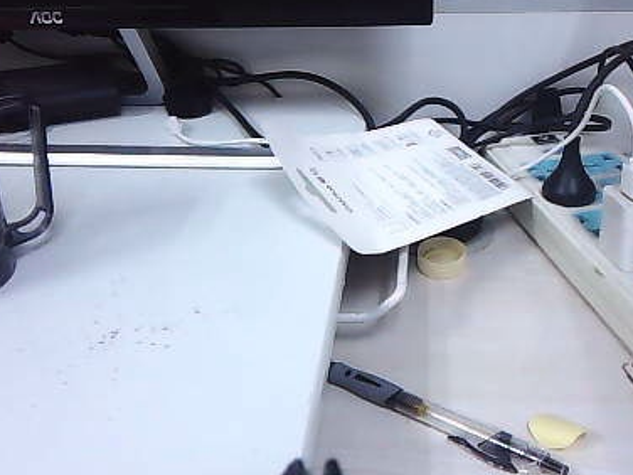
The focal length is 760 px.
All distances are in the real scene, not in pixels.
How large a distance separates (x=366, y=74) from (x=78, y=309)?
1.139ft

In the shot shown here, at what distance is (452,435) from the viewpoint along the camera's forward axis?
14.77 inches

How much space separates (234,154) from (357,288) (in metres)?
0.140

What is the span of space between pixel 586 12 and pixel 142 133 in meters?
0.364

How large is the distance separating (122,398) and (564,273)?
0.930ft

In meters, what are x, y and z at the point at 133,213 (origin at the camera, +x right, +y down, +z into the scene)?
(-0.109, -0.015, 0.475)

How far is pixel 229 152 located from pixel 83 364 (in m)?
0.223

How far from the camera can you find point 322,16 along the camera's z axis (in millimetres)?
513

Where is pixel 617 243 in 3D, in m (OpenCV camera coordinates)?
(0.171, 0.004, 0.424)

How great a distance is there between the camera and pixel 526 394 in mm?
395

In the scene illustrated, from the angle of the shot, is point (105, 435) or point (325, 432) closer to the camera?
point (105, 435)

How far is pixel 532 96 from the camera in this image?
0.613 meters

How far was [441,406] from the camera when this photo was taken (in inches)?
15.43

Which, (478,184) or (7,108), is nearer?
(478,184)

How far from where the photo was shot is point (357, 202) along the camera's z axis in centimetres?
44.4

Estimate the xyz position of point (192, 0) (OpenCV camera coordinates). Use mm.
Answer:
(-85, -162, 524)

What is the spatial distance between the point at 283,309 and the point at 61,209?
18.5cm

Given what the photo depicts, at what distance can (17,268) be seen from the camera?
0.422 metres

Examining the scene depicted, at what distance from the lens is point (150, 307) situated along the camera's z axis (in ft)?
1.248

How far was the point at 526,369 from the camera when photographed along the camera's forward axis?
413mm

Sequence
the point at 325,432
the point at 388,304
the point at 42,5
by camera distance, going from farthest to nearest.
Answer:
the point at 42,5, the point at 388,304, the point at 325,432

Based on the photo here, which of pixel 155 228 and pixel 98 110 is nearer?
pixel 155 228

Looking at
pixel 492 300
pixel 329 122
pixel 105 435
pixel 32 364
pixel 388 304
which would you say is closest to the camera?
pixel 105 435
